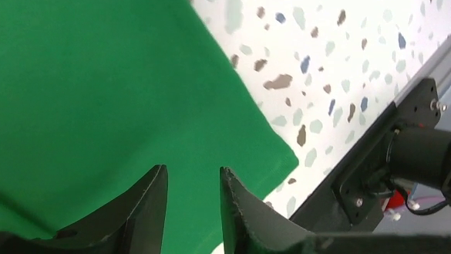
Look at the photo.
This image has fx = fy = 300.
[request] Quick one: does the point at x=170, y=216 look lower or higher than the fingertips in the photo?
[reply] In the photo, the point at x=170, y=216 appears lower than the fingertips.
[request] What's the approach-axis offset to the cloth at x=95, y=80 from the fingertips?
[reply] Something like 0.055 m.
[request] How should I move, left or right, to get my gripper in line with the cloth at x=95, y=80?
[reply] Left!
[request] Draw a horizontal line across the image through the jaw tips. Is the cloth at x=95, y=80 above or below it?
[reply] In the image, the cloth at x=95, y=80 is above the jaw tips.
